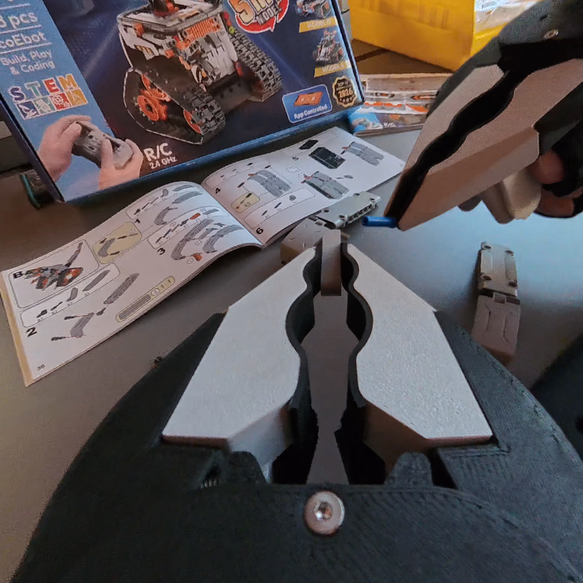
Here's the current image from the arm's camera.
Give the depth of the kit box located at 151,9 relative to the camera. Answer: 29.9cm
Report the depth difference of the surface at 395,264 with respect to the surface at 560,485. Answer: 20.6cm
Find the depth of the surface at 68,385. Answer: 23.6cm
